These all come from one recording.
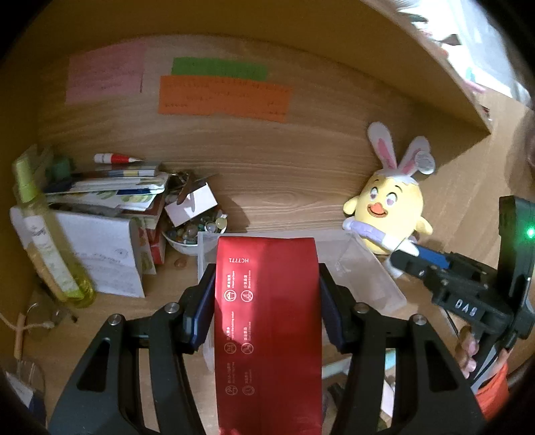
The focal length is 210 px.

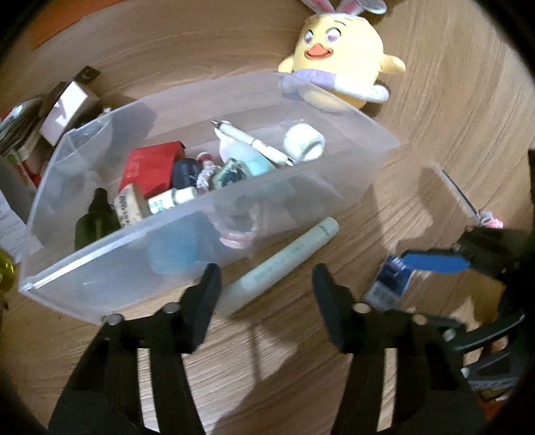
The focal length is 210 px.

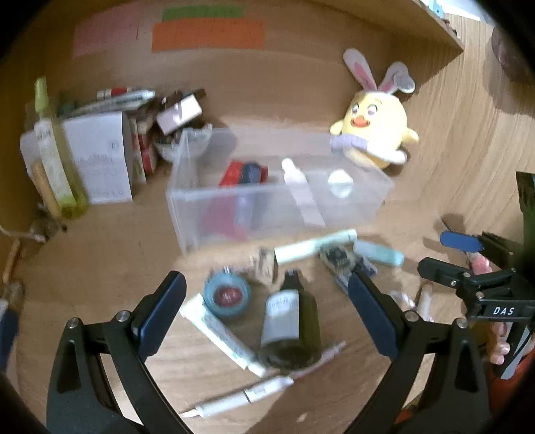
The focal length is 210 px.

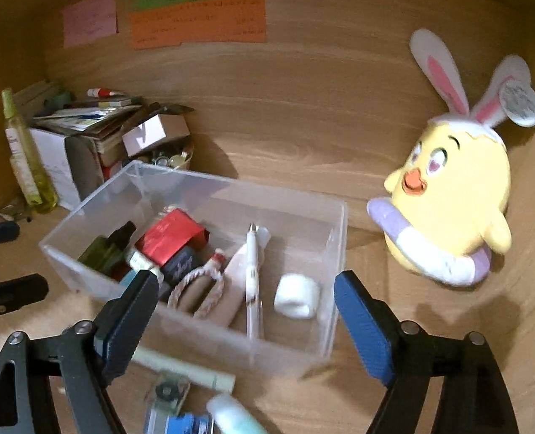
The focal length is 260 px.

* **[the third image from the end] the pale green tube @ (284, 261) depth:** 130 millimetres
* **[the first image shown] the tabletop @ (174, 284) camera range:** 273 millimetres
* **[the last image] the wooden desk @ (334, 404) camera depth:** 167 millimetres
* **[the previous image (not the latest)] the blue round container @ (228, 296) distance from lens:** 169 millimetres
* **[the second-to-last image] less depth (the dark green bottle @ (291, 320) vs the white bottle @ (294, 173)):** the dark green bottle
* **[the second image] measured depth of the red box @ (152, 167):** 155 millimetres
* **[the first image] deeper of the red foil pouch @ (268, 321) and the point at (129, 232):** the point at (129, 232)
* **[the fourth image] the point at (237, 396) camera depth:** 171 millimetres
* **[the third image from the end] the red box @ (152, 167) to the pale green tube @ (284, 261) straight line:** 134 millimetres
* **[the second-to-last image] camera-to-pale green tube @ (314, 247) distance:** 217 millimetres
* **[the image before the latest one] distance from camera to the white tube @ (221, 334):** 138 millimetres
